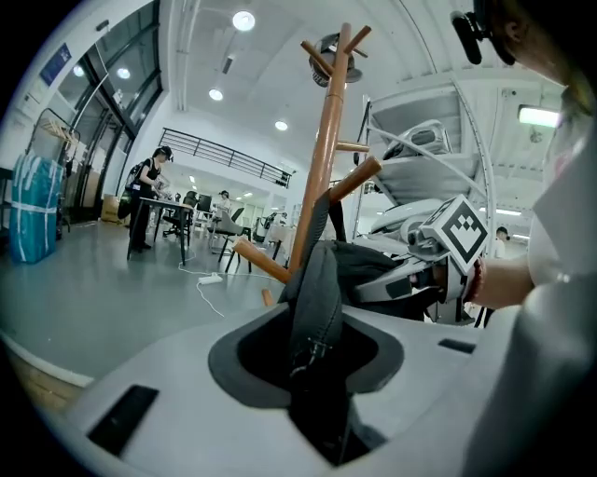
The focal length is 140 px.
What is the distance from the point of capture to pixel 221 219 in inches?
68.34

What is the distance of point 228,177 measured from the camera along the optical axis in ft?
16.062

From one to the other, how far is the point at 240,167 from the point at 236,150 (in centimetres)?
70.1

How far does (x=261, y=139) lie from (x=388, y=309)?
6.777m

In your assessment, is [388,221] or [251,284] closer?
[388,221]

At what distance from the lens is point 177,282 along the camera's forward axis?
1.033 metres

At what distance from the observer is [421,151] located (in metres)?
0.443

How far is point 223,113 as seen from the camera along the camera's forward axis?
3.824m

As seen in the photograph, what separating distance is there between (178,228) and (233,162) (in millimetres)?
3571

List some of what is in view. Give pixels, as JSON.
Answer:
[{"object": "stitched black strap", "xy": [315, 279]}]

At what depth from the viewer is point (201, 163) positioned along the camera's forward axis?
4.229 meters

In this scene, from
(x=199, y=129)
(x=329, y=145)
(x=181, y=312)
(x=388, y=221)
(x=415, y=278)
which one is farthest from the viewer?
(x=199, y=129)

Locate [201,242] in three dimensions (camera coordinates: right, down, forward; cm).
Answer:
(-226.2, 18.3, 280.1)

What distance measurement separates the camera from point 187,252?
6.393 ft

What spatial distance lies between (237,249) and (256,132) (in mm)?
6695

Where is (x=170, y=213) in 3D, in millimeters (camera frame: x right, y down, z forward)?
(-2896, -465, 2443)

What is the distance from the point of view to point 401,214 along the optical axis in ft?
1.855

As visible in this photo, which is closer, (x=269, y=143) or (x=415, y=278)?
(x=415, y=278)
